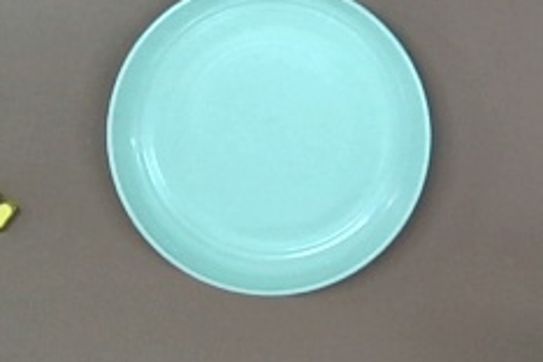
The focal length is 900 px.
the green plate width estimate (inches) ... 7.8
